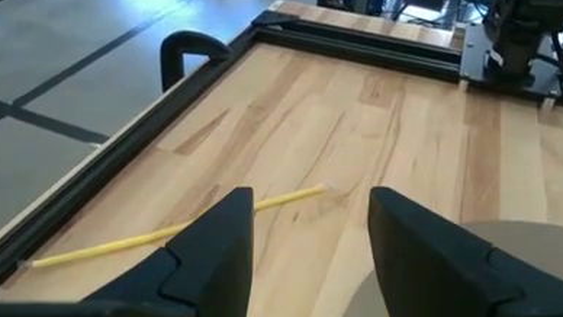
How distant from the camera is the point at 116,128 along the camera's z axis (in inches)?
78.29

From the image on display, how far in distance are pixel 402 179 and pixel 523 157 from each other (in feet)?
0.502

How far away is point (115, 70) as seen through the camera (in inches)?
94.02

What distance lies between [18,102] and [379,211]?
7.791 feet

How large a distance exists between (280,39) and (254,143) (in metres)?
0.259

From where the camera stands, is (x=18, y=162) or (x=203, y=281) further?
(x=18, y=162)

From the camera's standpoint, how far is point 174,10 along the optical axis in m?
3.022

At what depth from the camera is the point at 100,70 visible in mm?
2381

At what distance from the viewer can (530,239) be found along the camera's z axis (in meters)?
0.432

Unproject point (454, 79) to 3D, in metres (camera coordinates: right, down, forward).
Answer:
(0.242, -0.111, 0.656)

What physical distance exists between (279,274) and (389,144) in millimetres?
224

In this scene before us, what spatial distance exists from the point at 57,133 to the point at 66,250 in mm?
1743

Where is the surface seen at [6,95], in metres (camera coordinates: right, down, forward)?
(-1.290, -0.296, 2.150)

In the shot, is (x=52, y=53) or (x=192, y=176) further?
(x=52, y=53)

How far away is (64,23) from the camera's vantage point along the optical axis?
278.9cm

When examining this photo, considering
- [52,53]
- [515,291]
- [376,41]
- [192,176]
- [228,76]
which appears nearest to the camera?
[515,291]

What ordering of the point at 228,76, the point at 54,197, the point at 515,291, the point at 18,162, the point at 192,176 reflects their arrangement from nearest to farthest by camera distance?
the point at 515,291
the point at 54,197
the point at 192,176
the point at 228,76
the point at 18,162

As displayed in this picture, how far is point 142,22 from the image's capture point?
2.859 metres

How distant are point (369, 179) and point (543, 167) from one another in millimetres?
199

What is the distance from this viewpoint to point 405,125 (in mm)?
570

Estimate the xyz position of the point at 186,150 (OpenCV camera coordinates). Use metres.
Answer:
(-0.103, -0.009, 0.508)

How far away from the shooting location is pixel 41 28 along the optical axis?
273.7 centimetres

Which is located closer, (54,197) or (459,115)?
(54,197)
